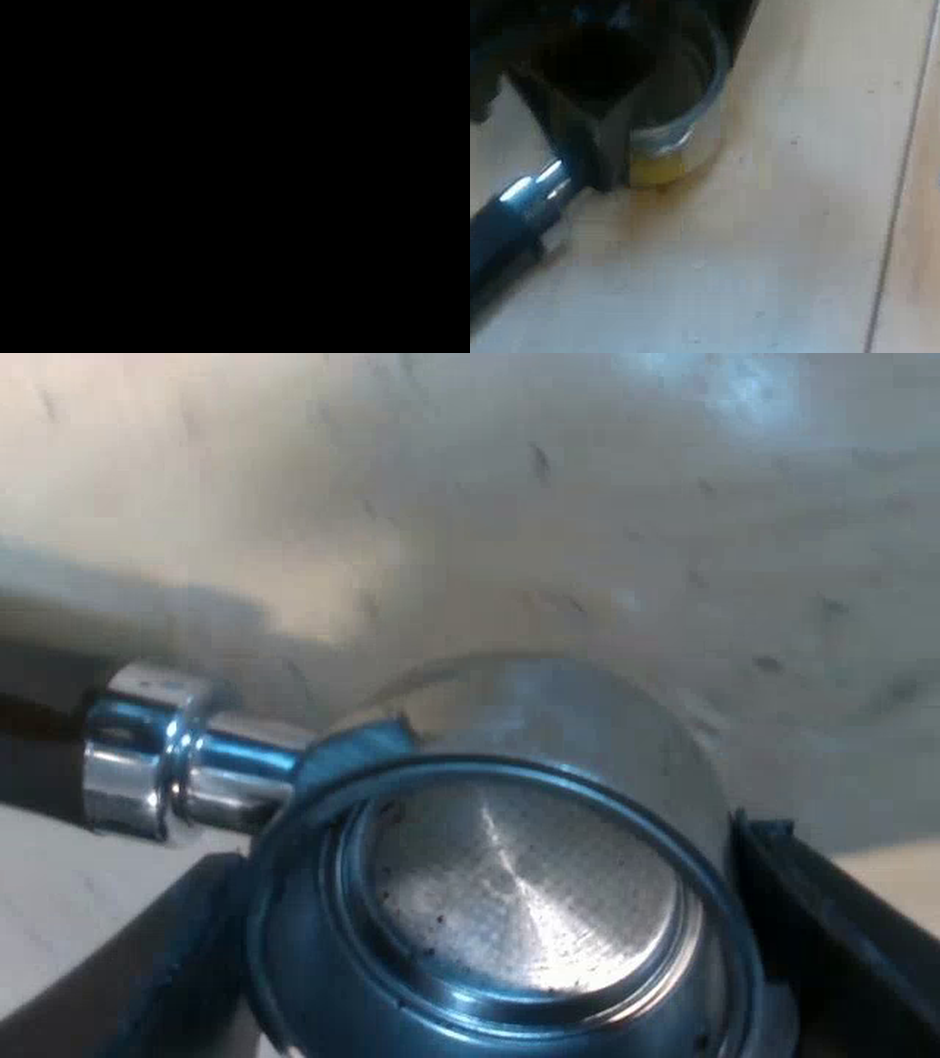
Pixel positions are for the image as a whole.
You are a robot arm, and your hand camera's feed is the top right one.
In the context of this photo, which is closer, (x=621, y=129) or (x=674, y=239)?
(x=621, y=129)

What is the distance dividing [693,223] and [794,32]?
84 mm

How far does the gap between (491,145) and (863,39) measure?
14.1cm

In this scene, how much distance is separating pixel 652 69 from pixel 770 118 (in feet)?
0.242

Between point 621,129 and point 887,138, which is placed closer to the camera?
point 621,129

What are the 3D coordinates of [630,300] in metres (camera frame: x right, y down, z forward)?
(-0.025, 0.042, 0.328)

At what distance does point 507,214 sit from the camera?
0.315 m

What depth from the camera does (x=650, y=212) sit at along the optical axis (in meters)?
0.341

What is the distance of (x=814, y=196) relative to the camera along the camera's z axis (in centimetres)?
34.0

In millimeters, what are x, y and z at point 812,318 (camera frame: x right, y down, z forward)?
(36, 48, 323)

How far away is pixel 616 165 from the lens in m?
0.308

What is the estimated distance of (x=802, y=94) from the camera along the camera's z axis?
0.356 meters

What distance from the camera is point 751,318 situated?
12.74 inches

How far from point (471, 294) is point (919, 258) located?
5.88 inches

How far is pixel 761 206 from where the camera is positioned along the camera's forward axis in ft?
1.114

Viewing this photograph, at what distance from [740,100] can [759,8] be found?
1.51 inches

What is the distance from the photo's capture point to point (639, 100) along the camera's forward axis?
29.4 cm

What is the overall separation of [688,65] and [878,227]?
8.7 centimetres

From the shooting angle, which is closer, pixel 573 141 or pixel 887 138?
pixel 573 141

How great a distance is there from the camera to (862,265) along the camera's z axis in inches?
12.95

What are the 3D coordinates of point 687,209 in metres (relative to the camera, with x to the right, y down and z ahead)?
(-0.006, 0.011, 0.341)
